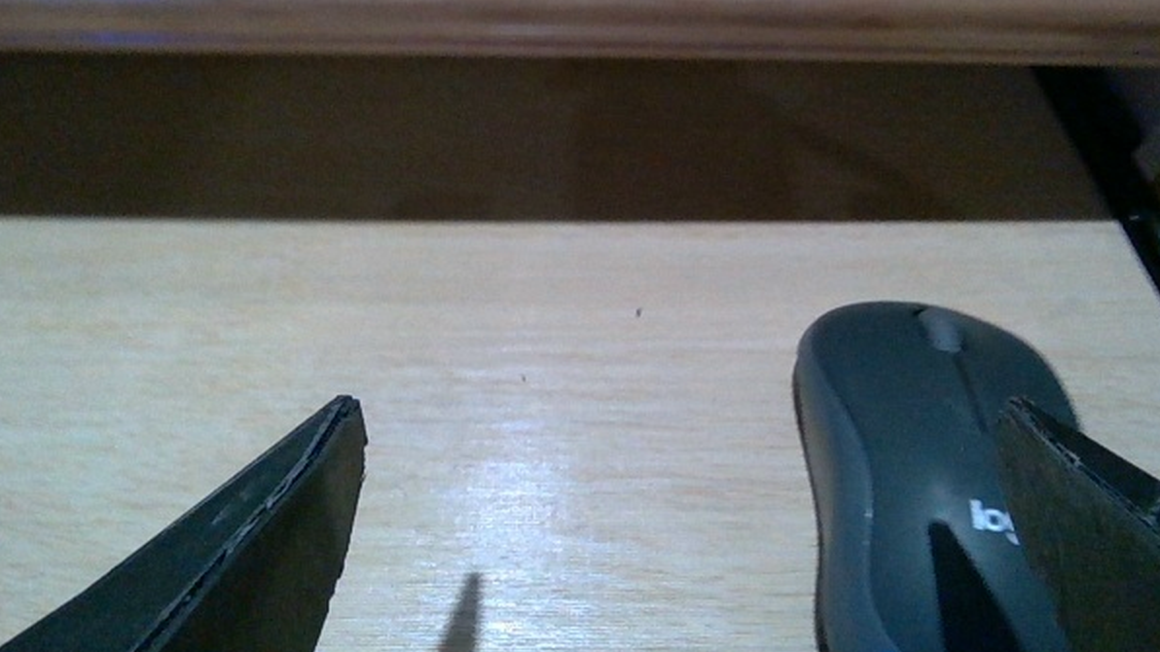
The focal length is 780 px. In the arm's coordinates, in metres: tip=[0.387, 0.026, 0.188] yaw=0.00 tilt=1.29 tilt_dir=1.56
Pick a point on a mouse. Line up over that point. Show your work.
Mouse: pixel (935, 614)
Spot straight below the gripper: (630, 635)
Offset right in the image ≈ 0.050 m
Offset up in the image ≈ -0.006 m (measured parallel to the ground, though from here the point appears above the landing spot)
Image right, in the arm's axes = (cos(yaw), sin(yaw)) = (cos(0.00), sin(0.00)) = (1.000, 0.000)
Image up, in the arm's axes = (-sin(yaw), cos(yaw)) = (0.000, 1.000)
Move = offset right · image right + offset up · image up = 0.050 · (1.000, 0.000) + (-0.006) · (0.000, 1.000) = (0.050, -0.006) m
Target = tip + move = (0.387, 0.026) + (0.050, -0.006) = (0.437, 0.020) m
Distance to move = √(0.050² + (-0.006)²) = 0.050 m
Lined up to begin with (within 0.02 m)? 0.050 ≥ 0.02, so no
